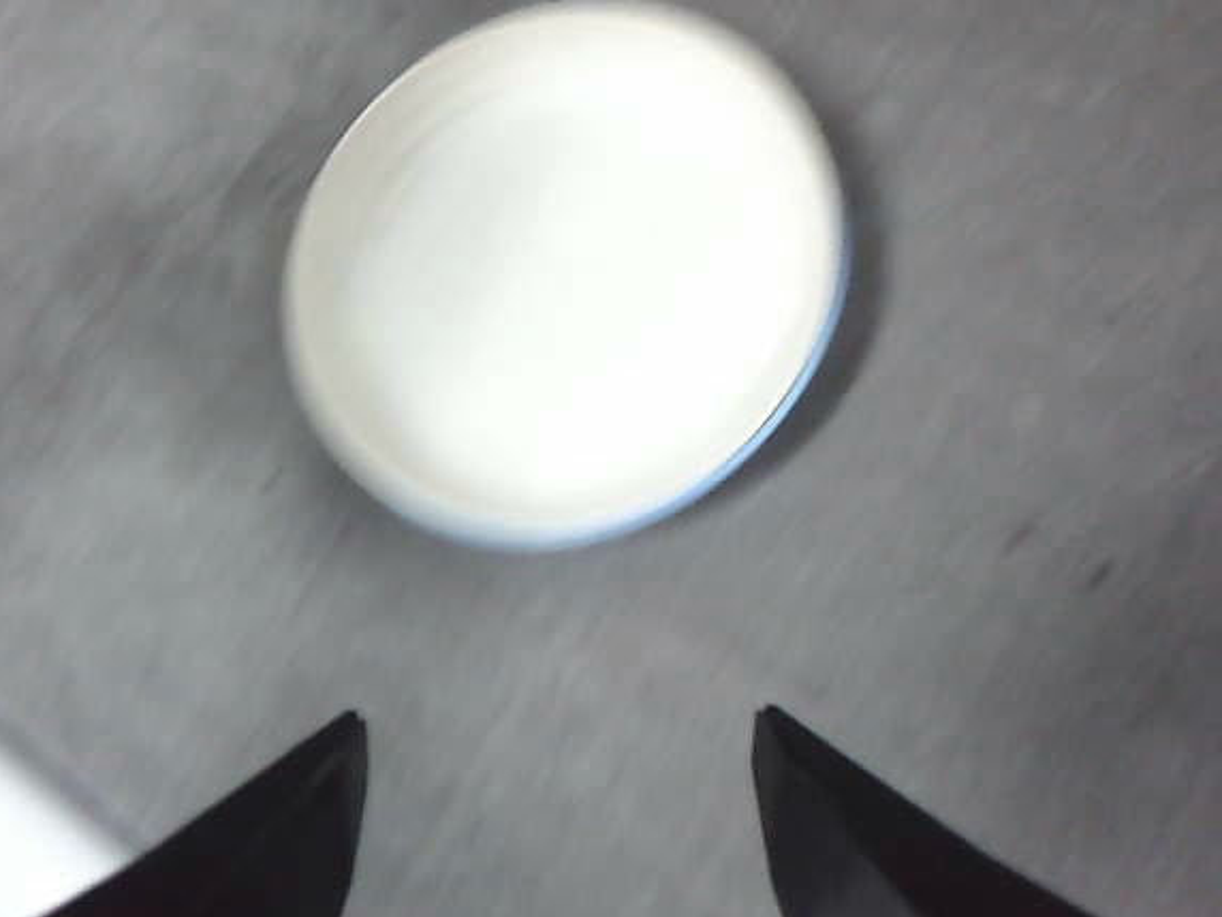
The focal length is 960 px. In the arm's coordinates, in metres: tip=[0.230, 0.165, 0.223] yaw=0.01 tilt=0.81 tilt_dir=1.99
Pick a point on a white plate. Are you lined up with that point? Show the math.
White plate: pixel (569, 257)
Where the gripper would land if it went straight down: (799, 817)
Offset right in the image ≈ -0.067 m
Offset up in the image ≈ 0.204 m
Image right, in the arm's axes = (cos(yaw), sin(yaw)) = (cos(0.01), sin(0.01)) = (1.000, 0.010)
Image up, in the arm's axes = (-sin(yaw), cos(yaw)) = (-0.010, 1.000)
Move = offset right × image right + offset up × image up = -0.067 × (1.000, 0.010) + 0.204 × (-0.010, 1.000) = (-0.069, 0.203) m
Target = tip + move = (0.230, 0.165) + (-0.069, 0.203) = (0.161, 0.368) m
Distance to move = √((-0.069)² + 0.203²) = 0.214 m
Lined up (within 0.02 m)? 0.214 ≥ 0.02, so no
